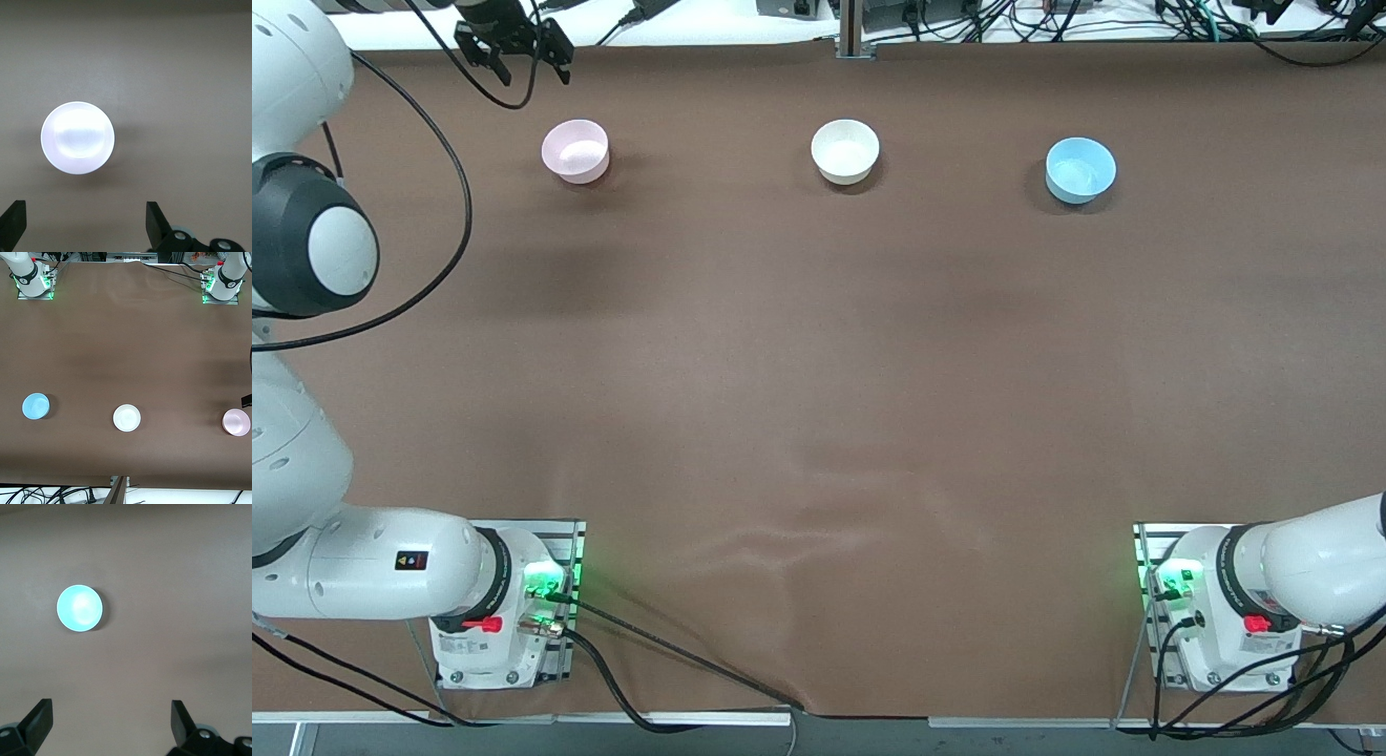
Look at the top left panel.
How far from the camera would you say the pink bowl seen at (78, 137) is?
about 37.3 centimetres

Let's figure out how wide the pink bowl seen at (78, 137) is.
about 11.9 centimetres

